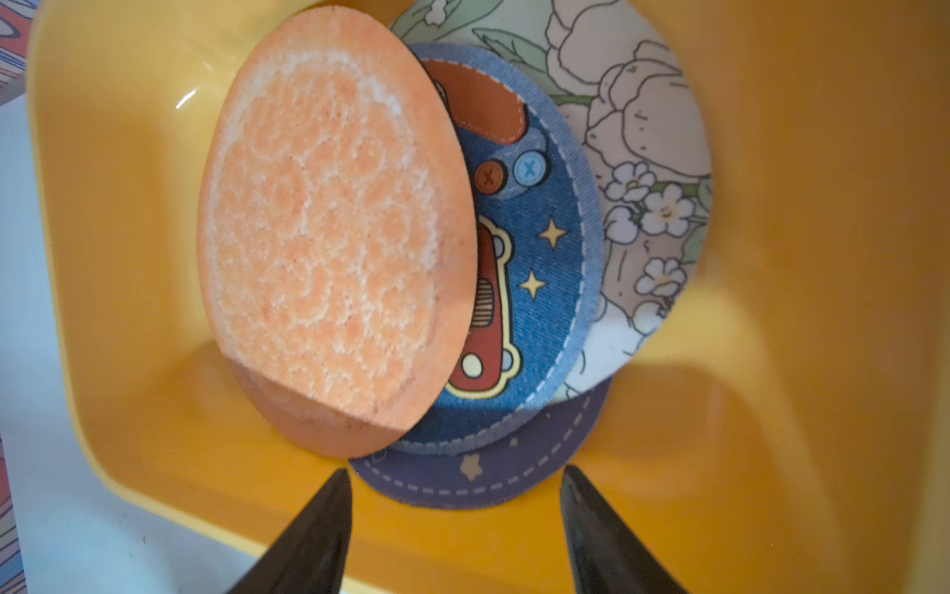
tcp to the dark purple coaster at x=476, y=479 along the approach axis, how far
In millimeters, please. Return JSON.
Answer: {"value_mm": 38}
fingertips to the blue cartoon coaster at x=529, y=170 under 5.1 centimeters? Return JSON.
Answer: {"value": false}
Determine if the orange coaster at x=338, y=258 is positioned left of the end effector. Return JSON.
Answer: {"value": true}
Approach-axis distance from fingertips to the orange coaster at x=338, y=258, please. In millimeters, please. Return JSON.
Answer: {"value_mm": 89}
